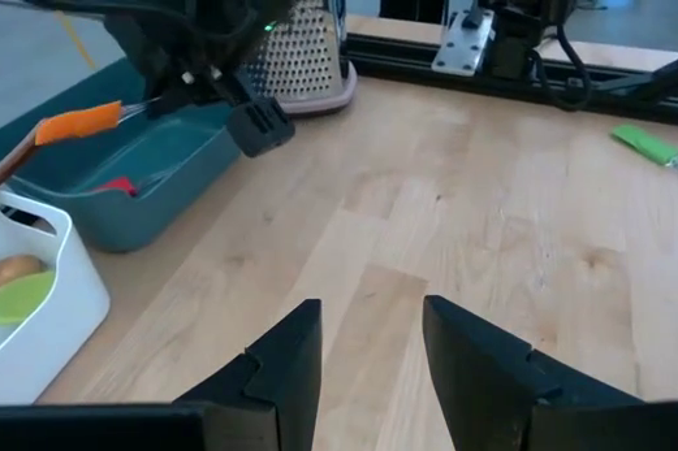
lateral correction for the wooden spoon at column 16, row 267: left
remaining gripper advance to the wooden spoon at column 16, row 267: 0.200 m
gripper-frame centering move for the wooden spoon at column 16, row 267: left 0.255 m / down 0.076 m
